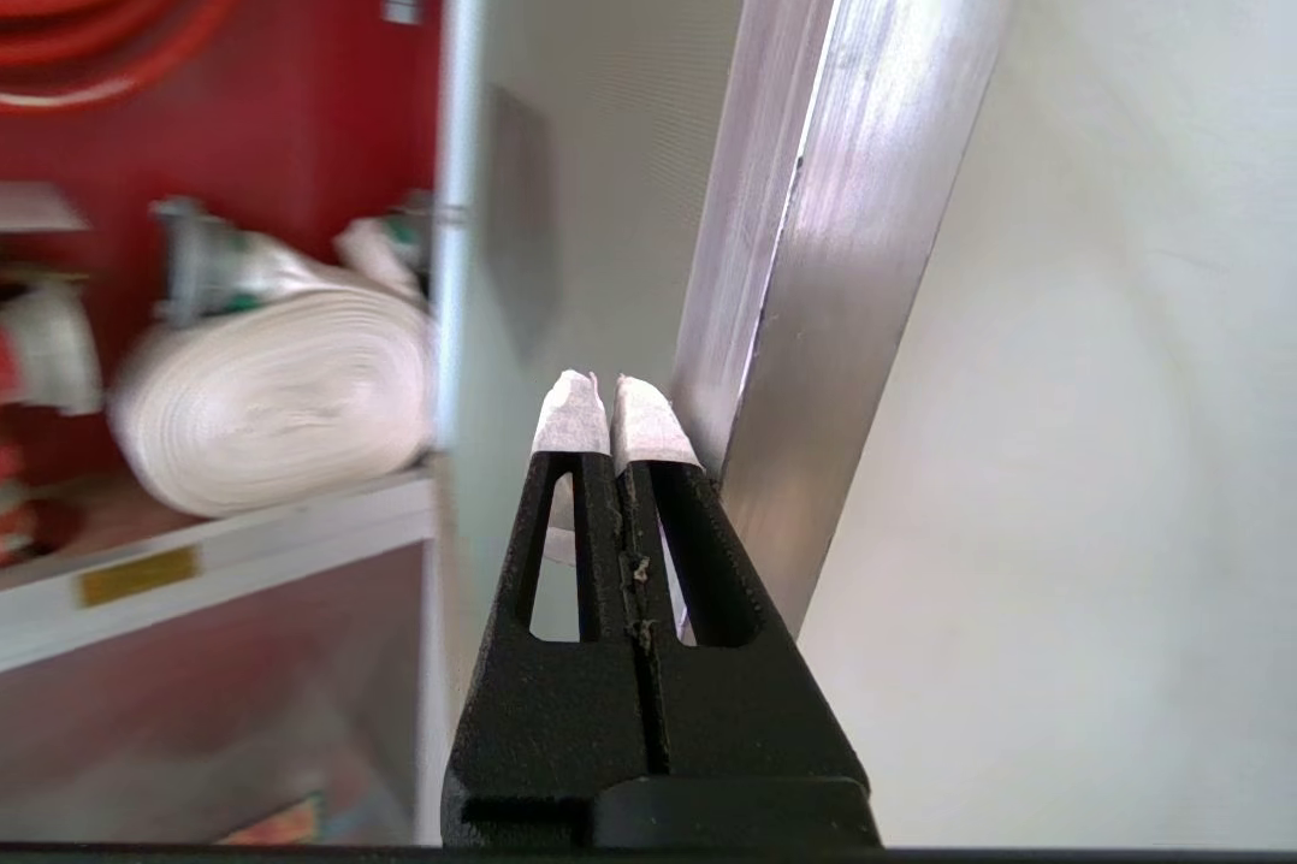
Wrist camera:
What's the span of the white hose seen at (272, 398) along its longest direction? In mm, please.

about 276 millimeters

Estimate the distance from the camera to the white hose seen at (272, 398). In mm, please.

about 686 millimeters

